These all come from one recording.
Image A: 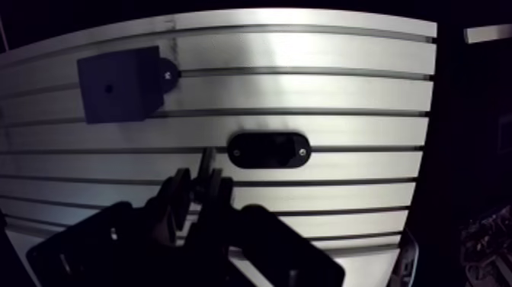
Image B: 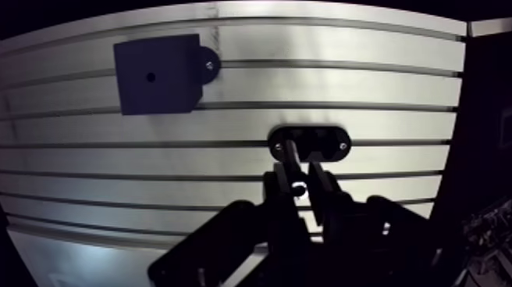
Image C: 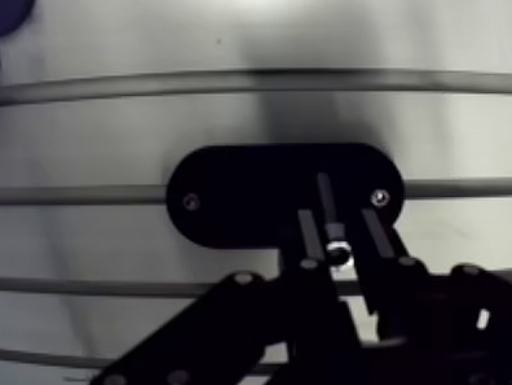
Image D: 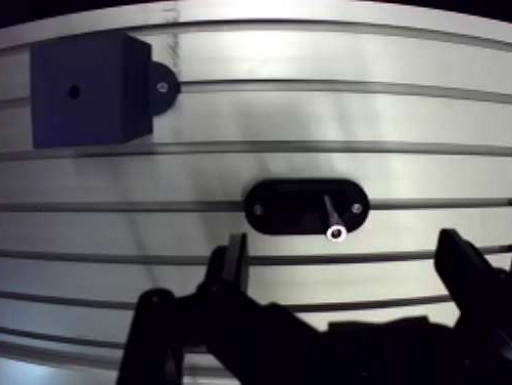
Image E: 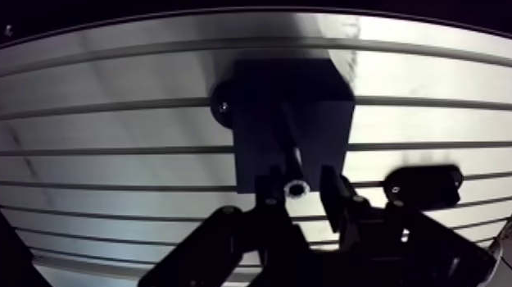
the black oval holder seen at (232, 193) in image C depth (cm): 21.2
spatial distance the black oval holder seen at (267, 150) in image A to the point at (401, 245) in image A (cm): 30.1
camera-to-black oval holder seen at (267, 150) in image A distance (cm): 35.1
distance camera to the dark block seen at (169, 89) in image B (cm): 27.5
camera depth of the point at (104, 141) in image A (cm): 37.6
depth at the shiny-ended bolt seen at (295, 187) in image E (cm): 17.8
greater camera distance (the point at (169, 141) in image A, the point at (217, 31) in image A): point at (169, 141) in image A
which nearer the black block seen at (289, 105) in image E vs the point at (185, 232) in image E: black block seen at (289, 105) in image E
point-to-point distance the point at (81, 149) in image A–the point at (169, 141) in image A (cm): 14.9
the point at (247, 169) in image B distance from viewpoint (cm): 38.9
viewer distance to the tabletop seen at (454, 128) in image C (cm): 21.1
